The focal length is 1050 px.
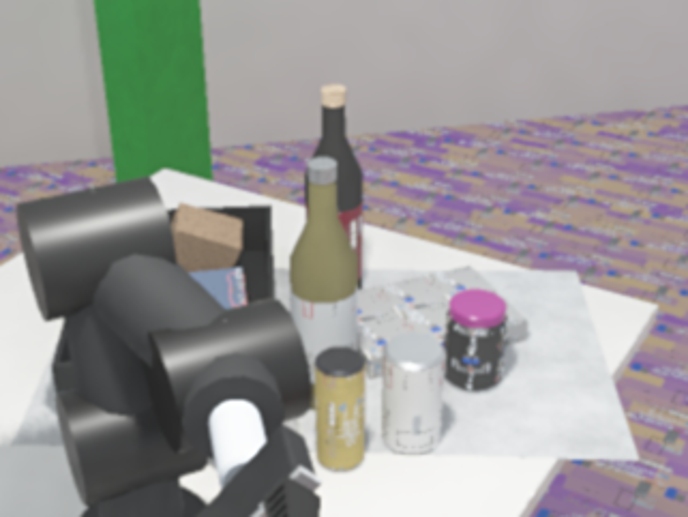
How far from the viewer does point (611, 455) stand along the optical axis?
45.80 inches

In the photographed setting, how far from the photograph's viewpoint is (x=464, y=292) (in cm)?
125.2

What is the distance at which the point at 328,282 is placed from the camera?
1135 mm

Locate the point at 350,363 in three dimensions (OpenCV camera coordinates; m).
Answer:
(0.006, 0.108, 1.080)

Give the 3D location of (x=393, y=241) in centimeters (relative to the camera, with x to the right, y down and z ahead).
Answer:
(7.3, -2.5, 157.5)

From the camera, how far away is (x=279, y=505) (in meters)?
0.670

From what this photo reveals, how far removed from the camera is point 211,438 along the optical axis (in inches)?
32.31

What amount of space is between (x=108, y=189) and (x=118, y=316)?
0.110 meters

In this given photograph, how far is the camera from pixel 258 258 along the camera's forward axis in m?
1.525

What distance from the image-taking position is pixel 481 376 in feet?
4.076

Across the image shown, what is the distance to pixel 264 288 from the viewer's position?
1454mm

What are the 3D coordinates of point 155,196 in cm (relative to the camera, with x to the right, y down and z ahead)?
(-16.0, -5.3, 87.9)

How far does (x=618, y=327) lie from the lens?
4.526 feet
